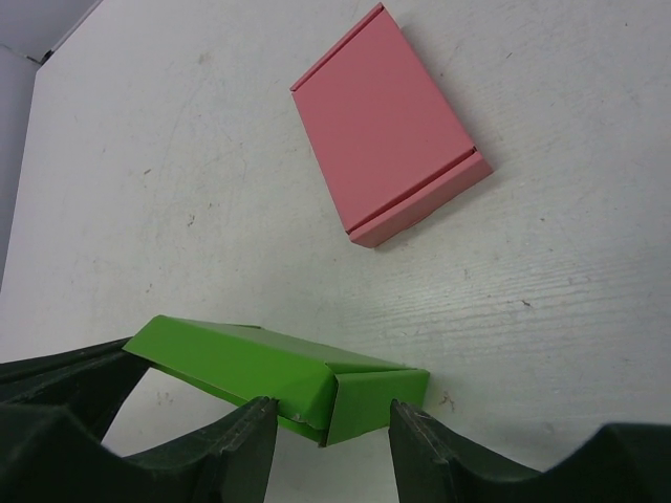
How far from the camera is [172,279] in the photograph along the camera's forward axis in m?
0.35

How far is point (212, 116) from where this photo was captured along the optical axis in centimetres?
36.5

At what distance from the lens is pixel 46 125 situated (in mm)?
640

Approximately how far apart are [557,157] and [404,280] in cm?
9.5

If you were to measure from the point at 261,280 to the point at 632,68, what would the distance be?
234 millimetres

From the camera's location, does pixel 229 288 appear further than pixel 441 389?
Yes

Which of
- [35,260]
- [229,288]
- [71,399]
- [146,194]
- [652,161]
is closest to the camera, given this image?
[652,161]

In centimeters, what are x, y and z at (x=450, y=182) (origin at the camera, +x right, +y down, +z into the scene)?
(5.6, -3.2, 19.8)

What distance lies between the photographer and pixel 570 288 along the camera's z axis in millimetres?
176

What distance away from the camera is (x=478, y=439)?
0.18 meters

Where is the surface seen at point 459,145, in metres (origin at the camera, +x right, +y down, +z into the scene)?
(0.060, -0.050, 0.194)

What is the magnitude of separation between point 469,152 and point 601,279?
3.09 inches

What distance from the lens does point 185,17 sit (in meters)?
0.44

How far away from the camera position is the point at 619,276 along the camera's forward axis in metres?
0.17

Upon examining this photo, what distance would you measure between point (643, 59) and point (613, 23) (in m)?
0.02

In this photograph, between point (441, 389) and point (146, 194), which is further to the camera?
point (146, 194)

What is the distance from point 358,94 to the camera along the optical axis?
0.778ft

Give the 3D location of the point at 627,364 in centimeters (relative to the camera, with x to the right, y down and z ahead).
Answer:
(11.5, 4.4, 15.9)

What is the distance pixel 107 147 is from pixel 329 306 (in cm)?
38.8

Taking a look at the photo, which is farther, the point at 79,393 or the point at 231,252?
the point at 231,252

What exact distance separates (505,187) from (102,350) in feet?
0.71

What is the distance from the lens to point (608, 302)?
0.17 m

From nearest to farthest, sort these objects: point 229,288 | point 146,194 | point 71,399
point 71,399, point 229,288, point 146,194
